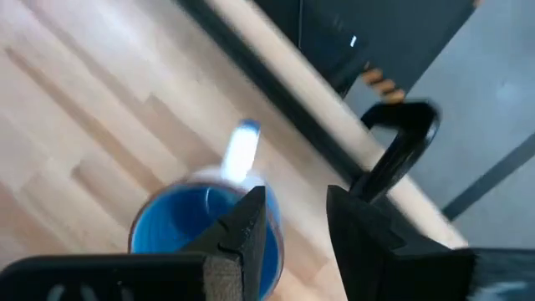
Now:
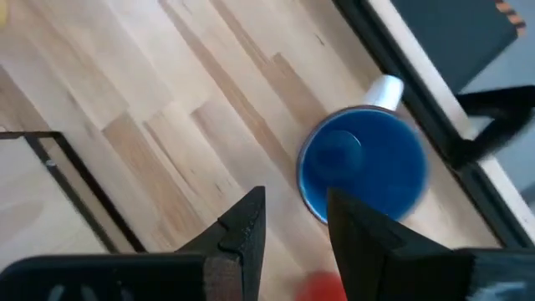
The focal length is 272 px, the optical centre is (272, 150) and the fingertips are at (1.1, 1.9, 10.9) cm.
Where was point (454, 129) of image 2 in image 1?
[356, 158]
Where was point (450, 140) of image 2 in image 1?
[350, 174]
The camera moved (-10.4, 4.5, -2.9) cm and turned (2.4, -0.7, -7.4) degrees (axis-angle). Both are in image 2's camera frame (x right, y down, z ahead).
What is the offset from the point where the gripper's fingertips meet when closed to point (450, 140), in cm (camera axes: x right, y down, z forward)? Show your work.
Match in image 1: (350, 174)
Lens distortion: small
Corrected for the turn = (350, 174) rotated by (-2.4, 0.7, 7.4) degrees = (350, 196)
Shift in x = 350 - 450 = -100 px
Pixels from centre = 350 - 272 = 78 px
Depth = (focal length * move right - pixels from centre * move ahead) / shift = (272 * (-10.4) - 78 * (-2.9)) / (-100) = (-2828.8 - (-226.2)) / (-100) = -2602.6 / (-100) = 26.0 cm
Right of the camera = (x - centre x) * depth / focal length = (450 - 272) * 26.0 / 272 = 17.0 cm
Down from the camera = (y - centre y) * depth / focal length = (140 - 150) * 26.0 / 272 = -1.0 cm
Offset = (right, down, depth) - fingertips = (17.0, -1.0, 26.0) - (1.1, 1.9, 10.9) = (15.9, -2.9, 15.1) cm
Between the fingers? no
